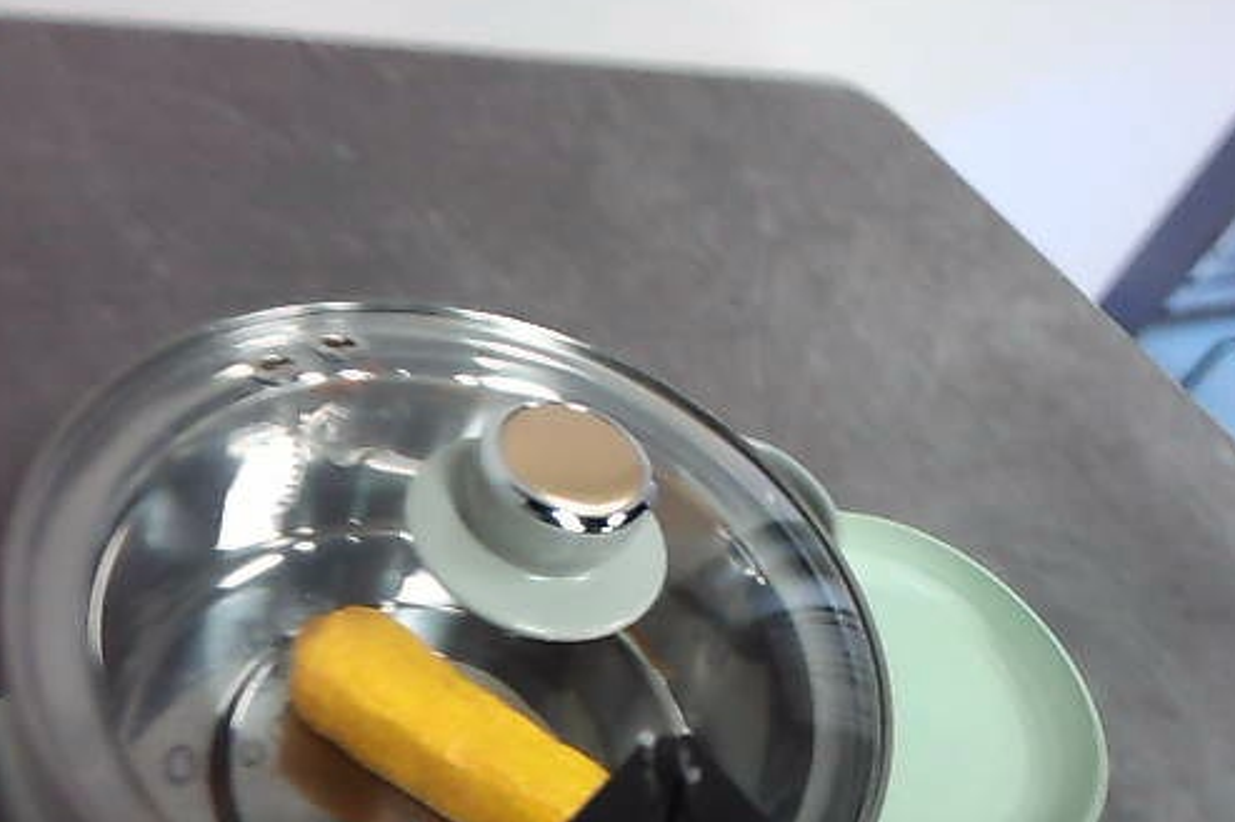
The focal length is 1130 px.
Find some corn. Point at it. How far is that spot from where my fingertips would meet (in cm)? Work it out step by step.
Where the fingertips would meet: pixel (668, 775), depth ≈ 13.3 cm
Corn: pixel (448, 733), depth ≈ 33.9 cm
Forward = object depth - fingertip depth = 33.9 - 13.3 = 20.6 cm
Right of the fingertips ≈ -6.6 cm
Down from the fingertips ≈ 2.9 cm
Total distance = sqrt(forward^2 + right^2 + down^2) = sqrt(20.6^2 + (-6.6)^2 + 2.9^2) = 21.8 cm
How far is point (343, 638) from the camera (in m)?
0.349
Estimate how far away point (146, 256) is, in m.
0.562
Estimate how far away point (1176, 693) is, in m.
0.637
